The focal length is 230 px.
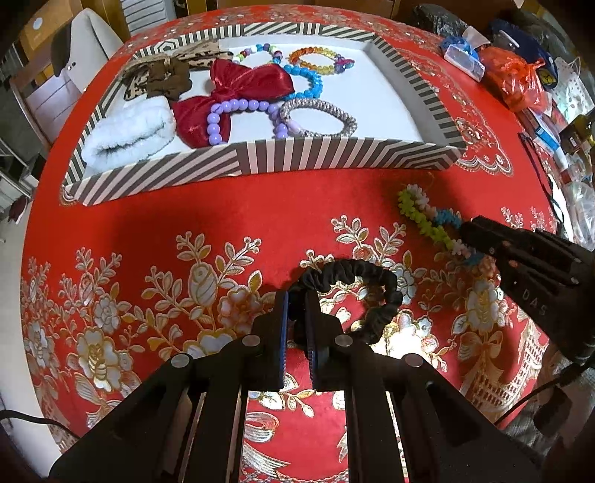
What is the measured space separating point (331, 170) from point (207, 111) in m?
0.11

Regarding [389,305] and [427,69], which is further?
[427,69]

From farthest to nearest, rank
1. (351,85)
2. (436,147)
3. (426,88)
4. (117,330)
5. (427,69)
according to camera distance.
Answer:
(427,69) > (351,85) > (426,88) > (436,147) > (117,330)

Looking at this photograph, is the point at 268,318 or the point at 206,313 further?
the point at 206,313

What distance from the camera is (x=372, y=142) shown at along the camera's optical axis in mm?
129

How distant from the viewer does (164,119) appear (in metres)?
0.14

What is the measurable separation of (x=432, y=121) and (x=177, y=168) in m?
0.22

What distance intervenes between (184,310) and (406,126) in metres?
0.24

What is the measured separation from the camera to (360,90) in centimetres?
19.5

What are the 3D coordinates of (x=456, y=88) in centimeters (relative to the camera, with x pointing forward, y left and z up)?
(24.6, -27.3, 26.0)

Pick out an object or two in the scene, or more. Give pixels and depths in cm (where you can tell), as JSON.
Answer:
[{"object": "red tablecloth", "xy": [231, 208], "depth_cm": 14.5}, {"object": "black hair tie", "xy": [376, 282]}]

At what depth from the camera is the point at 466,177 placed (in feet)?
0.58

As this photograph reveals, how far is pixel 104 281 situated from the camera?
0.12 metres

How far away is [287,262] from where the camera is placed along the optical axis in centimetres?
13.8

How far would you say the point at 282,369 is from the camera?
0.229ft

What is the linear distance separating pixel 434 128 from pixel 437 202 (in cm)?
7.7

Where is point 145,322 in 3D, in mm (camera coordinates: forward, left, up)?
(118, 96, -51)

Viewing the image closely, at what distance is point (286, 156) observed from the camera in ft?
0.45
